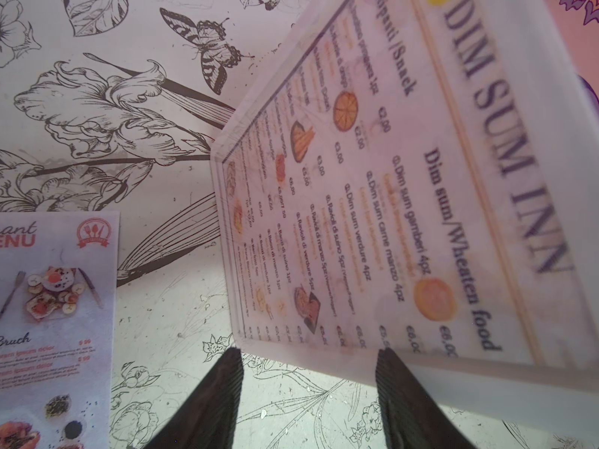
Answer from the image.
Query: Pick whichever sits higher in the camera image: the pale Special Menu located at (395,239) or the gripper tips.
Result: the pale Special Menu located at (395,239)
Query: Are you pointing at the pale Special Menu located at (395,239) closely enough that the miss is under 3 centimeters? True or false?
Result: false
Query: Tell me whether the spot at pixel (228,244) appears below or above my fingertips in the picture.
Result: above
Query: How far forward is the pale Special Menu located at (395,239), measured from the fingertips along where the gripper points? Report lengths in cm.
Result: 2.0 centimeters
